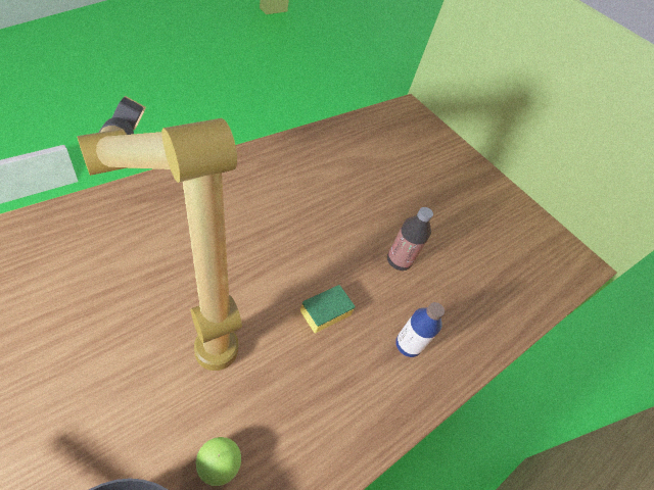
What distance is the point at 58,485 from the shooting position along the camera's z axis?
65.9cm

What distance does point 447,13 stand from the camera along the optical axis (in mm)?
1290

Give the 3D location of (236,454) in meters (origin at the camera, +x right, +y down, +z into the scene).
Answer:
(-0.141, 0.327, 0.682)

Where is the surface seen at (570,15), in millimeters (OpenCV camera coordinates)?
(575, -541, 1035)

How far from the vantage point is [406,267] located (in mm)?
1028

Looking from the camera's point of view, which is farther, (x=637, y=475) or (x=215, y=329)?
(x=637, y=475)

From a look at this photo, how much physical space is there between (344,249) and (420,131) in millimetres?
571

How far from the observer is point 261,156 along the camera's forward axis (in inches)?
46.36

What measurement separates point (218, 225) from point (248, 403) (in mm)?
382

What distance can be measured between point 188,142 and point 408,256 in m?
0.636

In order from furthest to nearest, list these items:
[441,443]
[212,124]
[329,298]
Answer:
[441,443], [329,298], [212,124]

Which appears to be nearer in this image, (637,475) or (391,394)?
(391,394)

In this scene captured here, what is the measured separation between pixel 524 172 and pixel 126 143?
109.9cm

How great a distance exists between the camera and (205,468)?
0.660 m

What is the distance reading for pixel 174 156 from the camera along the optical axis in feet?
1.538

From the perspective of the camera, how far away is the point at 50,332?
0.793 m

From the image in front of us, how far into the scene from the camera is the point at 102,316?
82.8cm

